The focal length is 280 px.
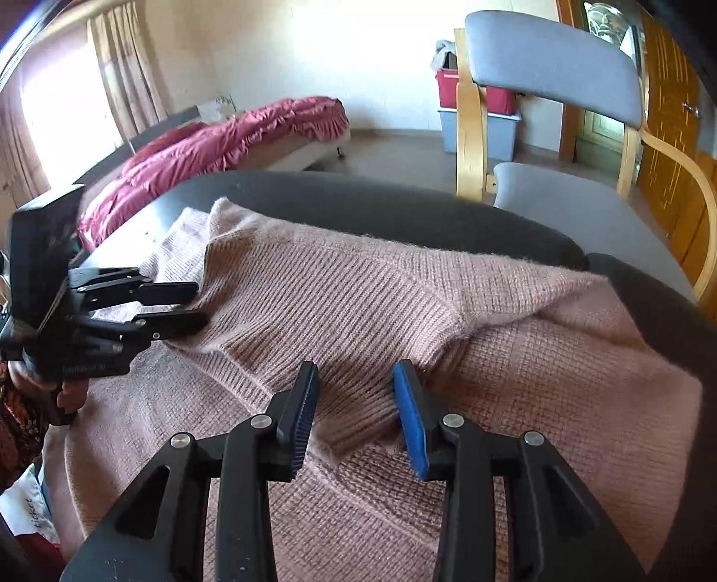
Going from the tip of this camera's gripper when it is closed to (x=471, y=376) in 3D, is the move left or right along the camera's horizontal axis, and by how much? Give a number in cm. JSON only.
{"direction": "right", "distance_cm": 5.7}

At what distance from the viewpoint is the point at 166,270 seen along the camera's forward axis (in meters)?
0.20

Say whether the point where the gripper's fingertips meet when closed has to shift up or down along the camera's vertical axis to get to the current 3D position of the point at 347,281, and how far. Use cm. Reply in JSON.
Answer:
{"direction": "up", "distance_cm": 4.7}

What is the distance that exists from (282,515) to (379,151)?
84.92 inches

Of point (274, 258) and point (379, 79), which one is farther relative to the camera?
point (379, 79)

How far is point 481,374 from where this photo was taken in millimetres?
123

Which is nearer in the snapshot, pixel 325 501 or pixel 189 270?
pixel 325 501

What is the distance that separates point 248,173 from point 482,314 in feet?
1.67

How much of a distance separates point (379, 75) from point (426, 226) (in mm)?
2389

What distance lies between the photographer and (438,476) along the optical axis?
0.06 metres

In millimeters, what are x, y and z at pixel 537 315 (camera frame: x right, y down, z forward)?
(107, 9, 135)

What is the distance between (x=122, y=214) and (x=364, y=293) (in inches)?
43.88

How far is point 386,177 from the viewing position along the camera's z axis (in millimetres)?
1521

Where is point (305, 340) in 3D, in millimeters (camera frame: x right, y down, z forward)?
(-24, 20, 139)

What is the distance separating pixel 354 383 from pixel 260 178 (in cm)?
42.7

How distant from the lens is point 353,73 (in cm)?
183.5

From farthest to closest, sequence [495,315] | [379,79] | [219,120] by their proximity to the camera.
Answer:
[219,120]
[379,79]
[495,315]

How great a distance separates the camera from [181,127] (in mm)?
1930

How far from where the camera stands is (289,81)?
2109 mm

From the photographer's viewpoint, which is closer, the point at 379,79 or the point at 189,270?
the point at 189,270

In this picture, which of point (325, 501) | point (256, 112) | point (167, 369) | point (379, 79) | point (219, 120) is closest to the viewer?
point (325, 501)

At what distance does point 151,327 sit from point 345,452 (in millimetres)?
126

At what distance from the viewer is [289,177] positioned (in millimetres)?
394

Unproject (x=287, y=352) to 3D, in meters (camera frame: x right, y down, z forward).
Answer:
(-0.033, 0.027, 0.136)

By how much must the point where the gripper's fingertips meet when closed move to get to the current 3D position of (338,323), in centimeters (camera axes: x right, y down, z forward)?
(-0.8, -2.4, 1.3)

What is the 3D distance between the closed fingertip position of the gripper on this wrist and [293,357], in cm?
3.2

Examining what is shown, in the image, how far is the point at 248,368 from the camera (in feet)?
0.43
